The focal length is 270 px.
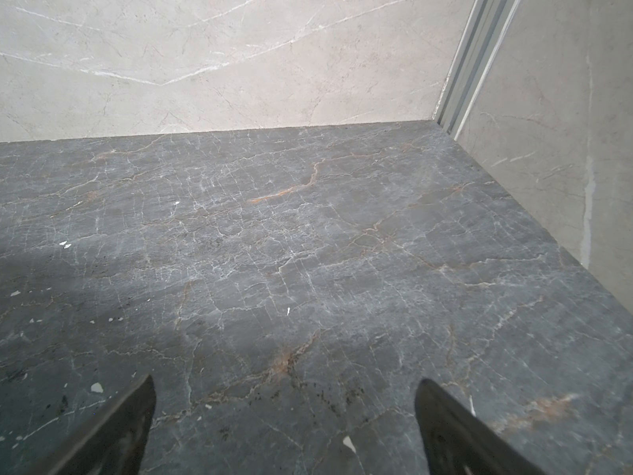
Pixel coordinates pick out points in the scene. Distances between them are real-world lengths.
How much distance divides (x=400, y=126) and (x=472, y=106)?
11.3 cm

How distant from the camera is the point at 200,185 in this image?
0.993 feet

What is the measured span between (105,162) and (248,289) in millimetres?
277

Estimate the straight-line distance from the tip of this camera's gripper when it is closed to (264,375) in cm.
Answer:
9.0

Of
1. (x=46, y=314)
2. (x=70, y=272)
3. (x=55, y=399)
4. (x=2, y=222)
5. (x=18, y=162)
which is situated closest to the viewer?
(x=55, y=399)

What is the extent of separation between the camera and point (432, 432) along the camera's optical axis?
0.093 meters

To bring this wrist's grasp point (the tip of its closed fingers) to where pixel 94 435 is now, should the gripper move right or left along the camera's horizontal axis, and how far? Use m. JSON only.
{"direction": "left", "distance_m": 0.041}

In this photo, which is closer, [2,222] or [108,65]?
[2,222]

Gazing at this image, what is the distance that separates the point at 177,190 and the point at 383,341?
0.261 metres

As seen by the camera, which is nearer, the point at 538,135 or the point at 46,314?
the point at 46,314

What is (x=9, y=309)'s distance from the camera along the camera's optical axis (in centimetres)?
18.4

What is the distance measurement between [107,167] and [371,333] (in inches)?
14.26

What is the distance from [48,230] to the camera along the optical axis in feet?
0.789

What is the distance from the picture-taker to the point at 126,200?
276 millimetres

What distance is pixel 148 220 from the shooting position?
10.20 inches

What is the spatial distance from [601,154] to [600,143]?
0.011m

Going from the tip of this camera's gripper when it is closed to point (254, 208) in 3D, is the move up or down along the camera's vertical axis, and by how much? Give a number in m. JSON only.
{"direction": "up", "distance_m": 0.080}

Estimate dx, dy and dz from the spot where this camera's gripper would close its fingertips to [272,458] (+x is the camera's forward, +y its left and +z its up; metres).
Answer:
(0.053, 0.013, -0.064)

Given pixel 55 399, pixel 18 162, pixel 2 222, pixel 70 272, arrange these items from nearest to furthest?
1. pixel 55 399
2. pixel 70 272
3. pixel 2 222
4. pixel 18 162

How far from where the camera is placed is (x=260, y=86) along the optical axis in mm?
388

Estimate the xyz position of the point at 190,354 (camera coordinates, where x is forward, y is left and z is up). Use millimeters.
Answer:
(177, 88, -76)

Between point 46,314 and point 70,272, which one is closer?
point 46,314

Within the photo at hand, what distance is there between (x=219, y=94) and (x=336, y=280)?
32.2 cm

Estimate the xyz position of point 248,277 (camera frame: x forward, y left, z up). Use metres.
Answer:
(0.223, 0.059, -0.032)

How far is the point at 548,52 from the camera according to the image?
1.090 feet

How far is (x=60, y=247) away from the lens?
227 mm

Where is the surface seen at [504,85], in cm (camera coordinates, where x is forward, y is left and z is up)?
(38.3, -24.5, 18.7)
